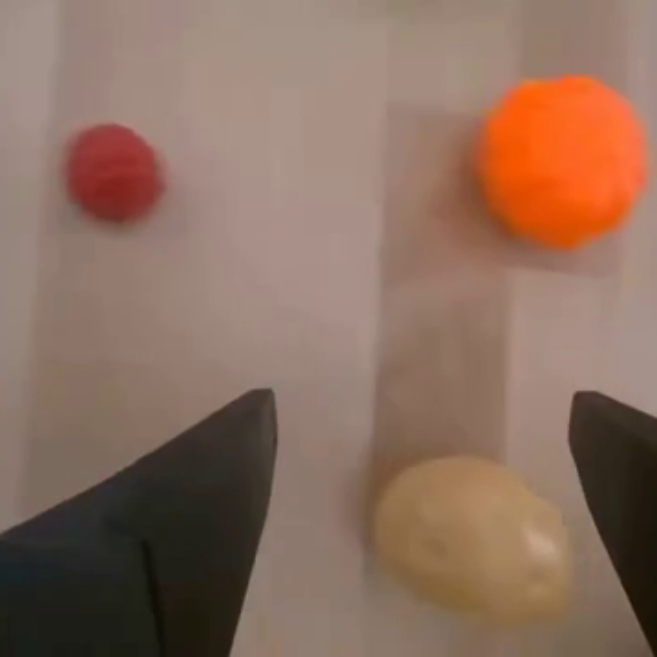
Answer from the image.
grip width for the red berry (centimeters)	2
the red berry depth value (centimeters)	14
